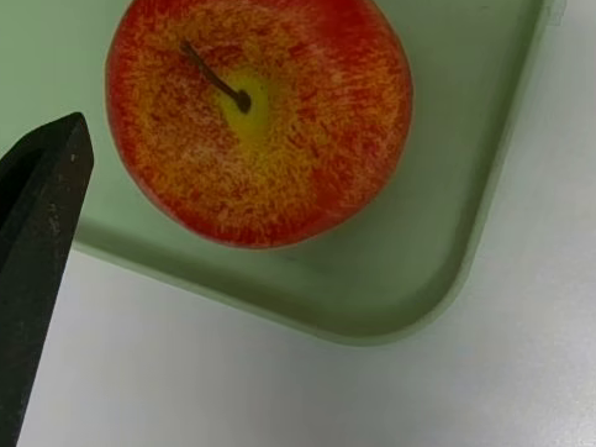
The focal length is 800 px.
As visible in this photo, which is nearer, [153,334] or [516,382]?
[516,382]

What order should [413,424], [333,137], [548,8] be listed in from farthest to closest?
[413,424]
[548,8]
[333,137]

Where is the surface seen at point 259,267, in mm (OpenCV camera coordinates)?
(-12, 14, 259)

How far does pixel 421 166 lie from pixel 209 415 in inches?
4.24

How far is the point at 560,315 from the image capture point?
9.46 inches

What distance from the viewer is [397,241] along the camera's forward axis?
248 mm

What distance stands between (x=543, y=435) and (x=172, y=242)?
13.1 cm

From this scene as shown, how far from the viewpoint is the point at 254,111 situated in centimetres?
19.3

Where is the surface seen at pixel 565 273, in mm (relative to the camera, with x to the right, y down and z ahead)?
(81, 15, 239)

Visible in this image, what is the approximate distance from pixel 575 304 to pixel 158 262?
13.2cm

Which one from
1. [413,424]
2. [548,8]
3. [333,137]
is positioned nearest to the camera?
[333,137]

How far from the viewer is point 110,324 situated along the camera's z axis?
27.5cm

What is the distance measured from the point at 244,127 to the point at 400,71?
0.132 feet

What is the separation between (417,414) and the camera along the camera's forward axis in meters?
0.253

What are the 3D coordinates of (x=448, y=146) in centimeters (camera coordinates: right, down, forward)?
(4.6, -2.4, 24.3)

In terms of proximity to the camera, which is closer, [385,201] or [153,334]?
[385,201]

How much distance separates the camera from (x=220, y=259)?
0.859 feet

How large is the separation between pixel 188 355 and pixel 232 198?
9.5cm

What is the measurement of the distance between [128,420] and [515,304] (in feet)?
0.439

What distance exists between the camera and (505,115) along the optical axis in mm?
238

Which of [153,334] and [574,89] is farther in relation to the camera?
[153,334]

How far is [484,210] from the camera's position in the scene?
9.29 inches

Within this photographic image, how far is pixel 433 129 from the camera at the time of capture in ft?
0.797
